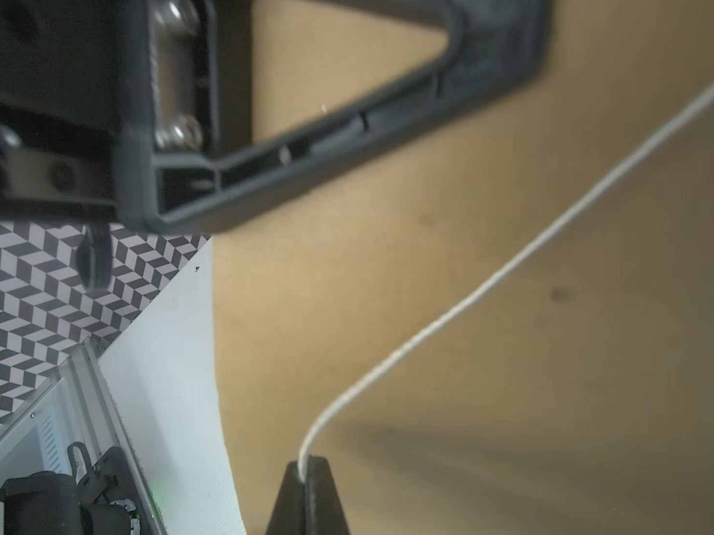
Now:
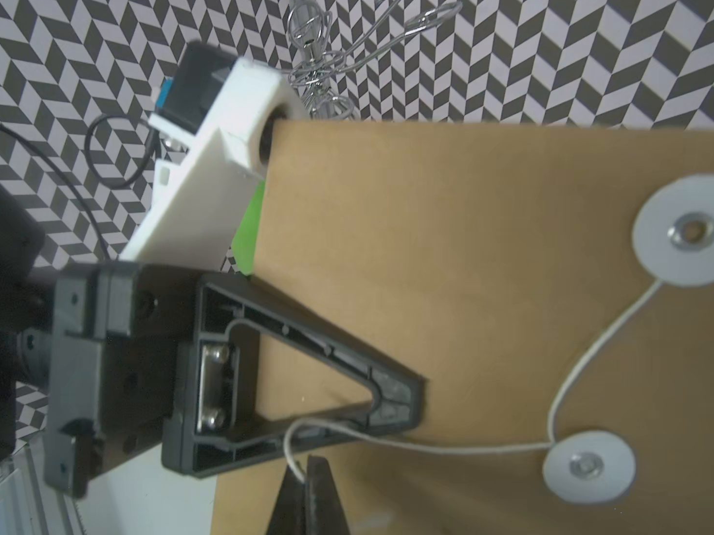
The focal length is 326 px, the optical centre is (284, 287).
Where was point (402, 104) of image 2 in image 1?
out of view
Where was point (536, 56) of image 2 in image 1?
out of view
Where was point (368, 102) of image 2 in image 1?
out of view
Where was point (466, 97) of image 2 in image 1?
out of view
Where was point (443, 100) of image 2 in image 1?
out of view
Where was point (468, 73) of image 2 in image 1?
out of view
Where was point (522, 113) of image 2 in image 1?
out of view
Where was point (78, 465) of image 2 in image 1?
moved
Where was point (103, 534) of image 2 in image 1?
[139, 429]
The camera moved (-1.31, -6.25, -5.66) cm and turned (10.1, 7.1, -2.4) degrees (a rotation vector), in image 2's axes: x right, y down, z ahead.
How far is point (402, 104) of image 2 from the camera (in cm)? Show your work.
In image 1: out of view, so can't triangulate
Depth by eye ≈ 54.8 cm
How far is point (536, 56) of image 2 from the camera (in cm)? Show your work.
In image 1: out of view, so can't triangulate
Depth by eye ≈ 37.7 cm
